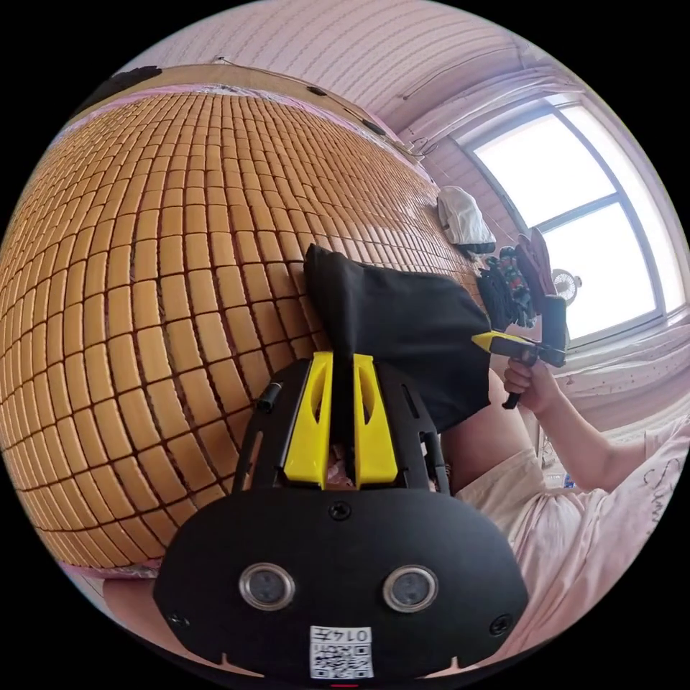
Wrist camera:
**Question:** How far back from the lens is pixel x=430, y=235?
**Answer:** Pixel x=430, y=235 has a depth from the camera of 52.7 cm.

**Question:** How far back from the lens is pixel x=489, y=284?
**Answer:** Pixel x=489, y=284 has a depth from the camera of 71.6 cm.

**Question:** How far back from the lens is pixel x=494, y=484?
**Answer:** Pixel x=494, y=484 has a depth from the camera of 23.5 cm.

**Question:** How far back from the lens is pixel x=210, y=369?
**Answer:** Pixel x=210, y=369 has a depth from the camera of 13.1 cm.

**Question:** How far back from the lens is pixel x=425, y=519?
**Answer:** Pixel x=425, y=519 has a depth from the camera of 4.2 cm.

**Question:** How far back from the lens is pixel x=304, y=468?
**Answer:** Pixel x=304, y=468 has a depth from the camera of 6.1 cm.

